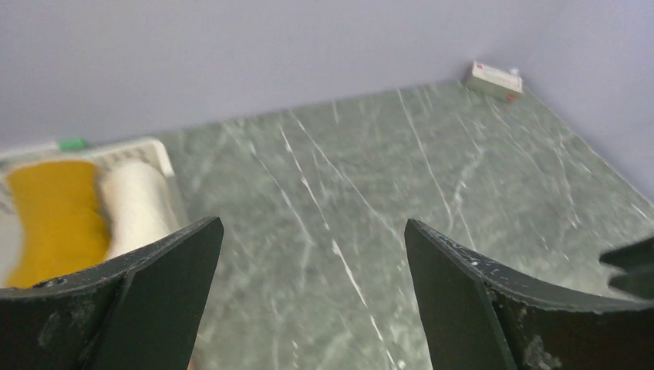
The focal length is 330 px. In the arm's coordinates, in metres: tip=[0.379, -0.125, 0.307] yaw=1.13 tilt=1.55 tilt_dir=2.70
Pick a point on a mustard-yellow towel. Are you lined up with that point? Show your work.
Mustard-yellow towel: pixel (51, 185)
Spot straight below the gripper: (286, 358)
Error right in the image ≈ -0.267 m
Error up in the image ≈ 0.138 m
Image right, in the arm's axes = (cos(yaw), sin(yaw)) = (cos(1.13), sin(1.13)) = (0.427, 0.904)
Image up, in the arm's axes = (-sin(yaw), cos(yaw)) = (-0.904, 0.427)
Move = error right × image right + error up × image up = -0.267 × (0.427, 0.904) + 0.138 × (-0.904, 0.427) = (-0.239, -0.182) m
Goal = tip + move = (0.379, -0.125) + (-0.239, -0.182) = (0.140, -0.307) m
Length of the move = √((-0.239)² + (-0.182)²) = 0.300 m
Lined up (within 0.02 m)? 0.300 ≥ 0.02, so no
